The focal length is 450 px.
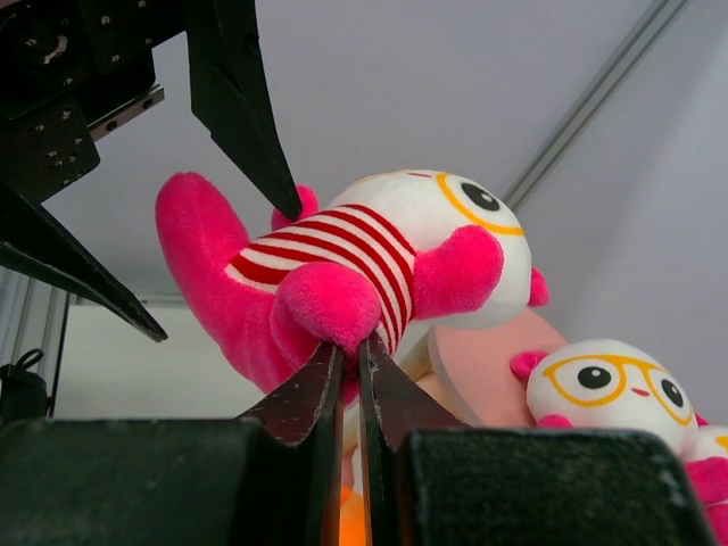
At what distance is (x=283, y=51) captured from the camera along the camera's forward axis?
54.7 cm

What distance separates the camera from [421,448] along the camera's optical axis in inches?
1.30

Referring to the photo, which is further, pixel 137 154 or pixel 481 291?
pixel 137 154

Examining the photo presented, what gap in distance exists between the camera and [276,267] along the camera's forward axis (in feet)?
0.529

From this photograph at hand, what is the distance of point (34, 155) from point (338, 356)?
0.467 ft

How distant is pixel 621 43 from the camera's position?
2.201 feet

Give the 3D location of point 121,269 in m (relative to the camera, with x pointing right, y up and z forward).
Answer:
(-0.399, 0.013, 0.726)

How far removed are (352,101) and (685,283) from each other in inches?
20.52

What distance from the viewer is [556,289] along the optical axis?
0.775m

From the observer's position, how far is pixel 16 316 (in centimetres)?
60.3

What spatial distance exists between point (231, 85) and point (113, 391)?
55.5cm

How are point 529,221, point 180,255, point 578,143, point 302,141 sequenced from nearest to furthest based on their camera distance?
point 180,255 < point 302,141 < point 578,143 < point 529,221

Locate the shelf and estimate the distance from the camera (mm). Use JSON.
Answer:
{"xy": [489, 370], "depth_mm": 394}

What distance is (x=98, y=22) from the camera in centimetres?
14.4

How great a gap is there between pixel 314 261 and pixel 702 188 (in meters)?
0.646

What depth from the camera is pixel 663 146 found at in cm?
63.3

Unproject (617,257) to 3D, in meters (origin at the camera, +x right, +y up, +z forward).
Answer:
(0.391, 0.030, 0.684)

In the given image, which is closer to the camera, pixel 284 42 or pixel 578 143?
pixel 284 42
